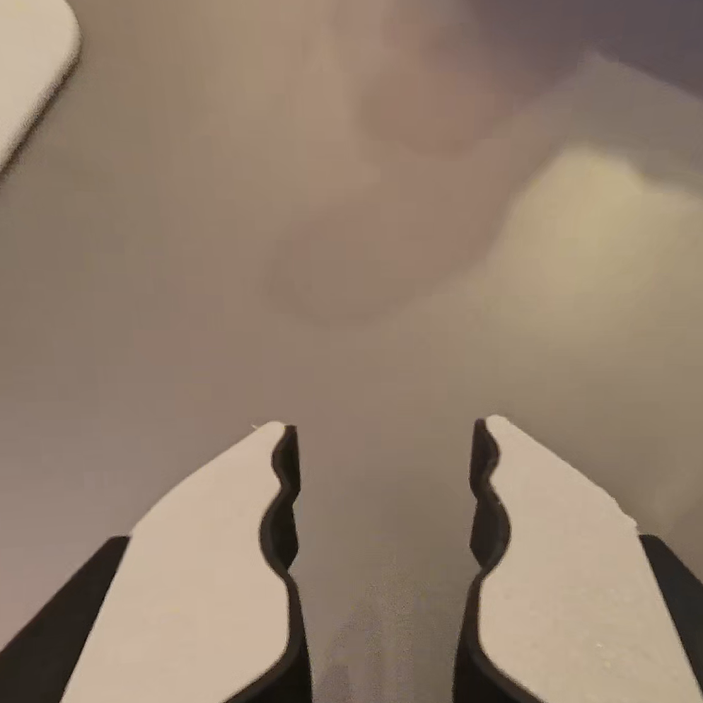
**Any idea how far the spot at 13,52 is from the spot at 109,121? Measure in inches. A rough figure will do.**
Looks like 2 inches.

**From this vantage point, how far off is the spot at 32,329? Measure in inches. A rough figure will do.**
Depth: 9 inches.

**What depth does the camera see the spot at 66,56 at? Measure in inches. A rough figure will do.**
I'd say 11 inches.

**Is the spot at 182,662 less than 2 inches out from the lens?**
No

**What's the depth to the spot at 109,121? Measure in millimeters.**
It's roughly 262 millimeters from the lens.

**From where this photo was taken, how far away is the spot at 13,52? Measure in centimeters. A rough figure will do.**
Maybe 27 centimeters.

